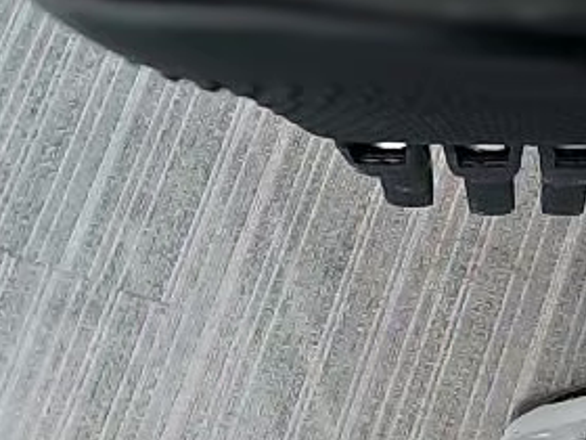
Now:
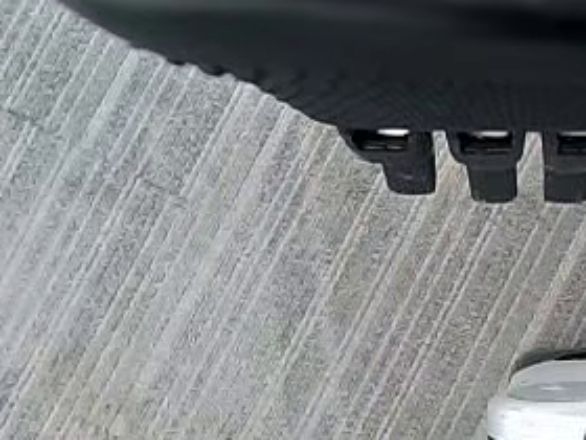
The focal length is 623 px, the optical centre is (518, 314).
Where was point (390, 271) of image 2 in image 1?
[376, 342]
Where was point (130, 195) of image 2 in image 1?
[114, 309]
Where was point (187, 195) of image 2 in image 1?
[168, 300]
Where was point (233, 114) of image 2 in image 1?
[204, 216]
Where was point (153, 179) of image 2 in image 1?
[134, 289]
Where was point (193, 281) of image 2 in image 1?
[185, 383]
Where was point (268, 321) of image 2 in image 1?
[263, 410]
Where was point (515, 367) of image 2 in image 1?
[513, 416]
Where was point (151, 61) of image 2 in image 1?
[120, 178]
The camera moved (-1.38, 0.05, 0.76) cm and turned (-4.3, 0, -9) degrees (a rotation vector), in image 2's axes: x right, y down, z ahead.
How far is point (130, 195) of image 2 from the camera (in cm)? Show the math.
In image 1: (114, 309)
Lens distortion: small
Without the rotation = (114, 309) rotated by (4.3, 0, 9) degrees = (121, 199)
Shift in x = 121 - 130 = -9 px, too small to triangulate
Estimated depth: about 61.2 cm
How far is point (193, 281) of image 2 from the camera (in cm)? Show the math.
In image 1: (185, 383)
Lens distortion: small
Without the rotation = (185, 383) rotated by (4.3, 0, 9) degrees = (183, 283)
Shift in x = 183 - 193 = -10 px
Pixels from centre = 183 - 518 = -335 px
Depth = (focal length * move right - pixels from centre * move ahead) / shift = (623 * (-1.38) - (-335) * 0.76) / (-10) = (-859.74 - (-254.6)) / (-10) = -605.14 / (-10) = 60.5 cm
